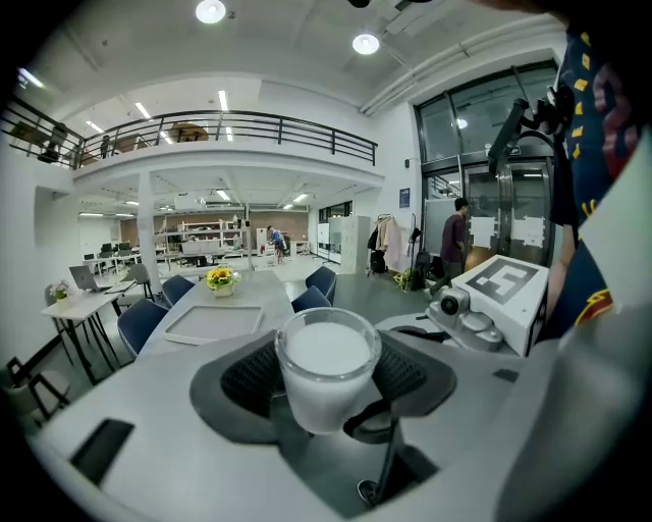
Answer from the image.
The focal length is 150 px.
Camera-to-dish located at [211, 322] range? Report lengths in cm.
55.1 cm
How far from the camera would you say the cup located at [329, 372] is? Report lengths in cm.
6.5 cm
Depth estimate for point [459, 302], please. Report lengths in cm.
10.1 cm
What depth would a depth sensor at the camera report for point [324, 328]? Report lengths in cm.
8.8 cm
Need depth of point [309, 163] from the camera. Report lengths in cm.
297.8 cm
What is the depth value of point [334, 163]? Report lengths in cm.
317.0 cm
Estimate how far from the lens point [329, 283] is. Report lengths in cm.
108.5 cm
